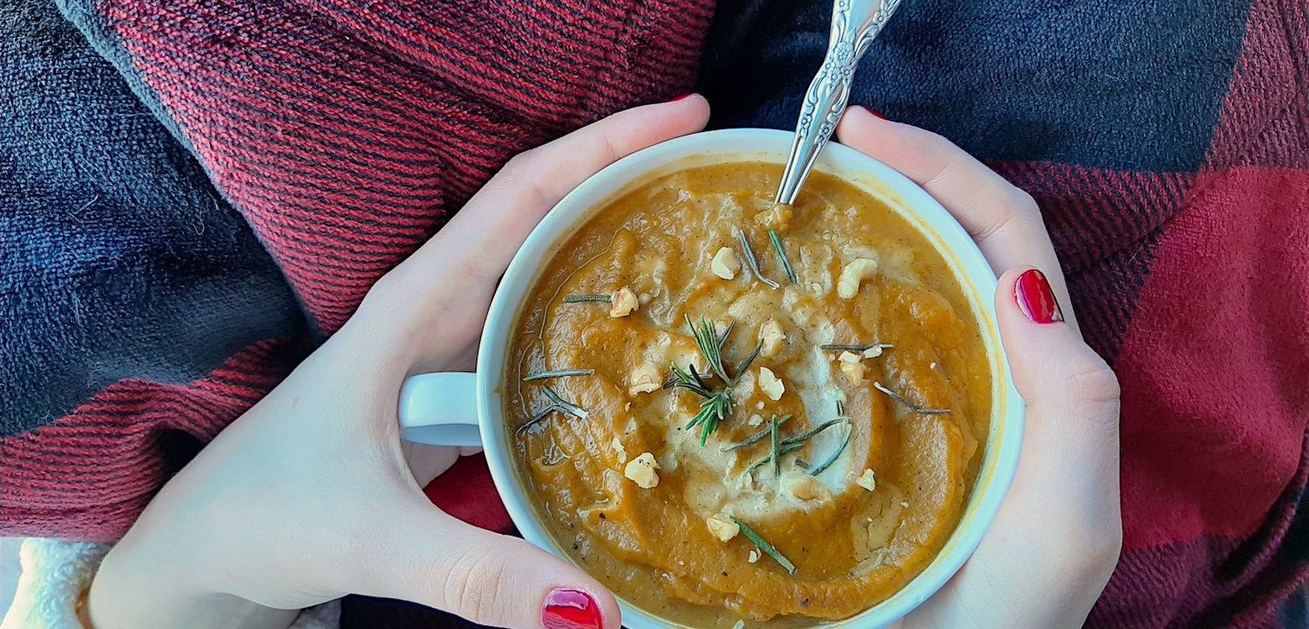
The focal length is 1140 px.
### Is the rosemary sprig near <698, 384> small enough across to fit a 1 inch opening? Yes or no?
yes

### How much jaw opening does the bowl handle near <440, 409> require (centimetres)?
About 1.7 centimetres, judging by the image.

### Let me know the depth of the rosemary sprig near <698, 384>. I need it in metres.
Roughly 0.257 metres from the viewpoint.

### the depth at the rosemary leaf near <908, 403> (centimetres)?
Around 26.1 centimetres.

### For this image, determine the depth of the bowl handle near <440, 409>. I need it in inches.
I'd estimate 10.6 inches.

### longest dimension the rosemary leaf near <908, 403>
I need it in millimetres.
close to 18 millimetres

